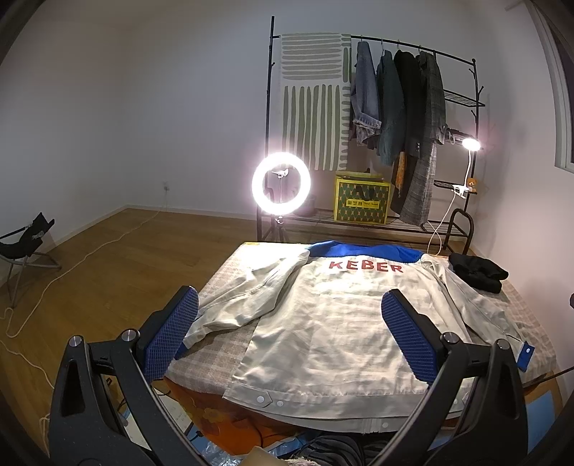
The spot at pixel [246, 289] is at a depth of 63.9cm.
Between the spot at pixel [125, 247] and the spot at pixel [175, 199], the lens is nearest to the spot at pixel [125, 247].
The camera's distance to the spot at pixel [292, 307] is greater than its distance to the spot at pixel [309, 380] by 18.9cm.
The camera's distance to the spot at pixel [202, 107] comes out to 167.4cm.
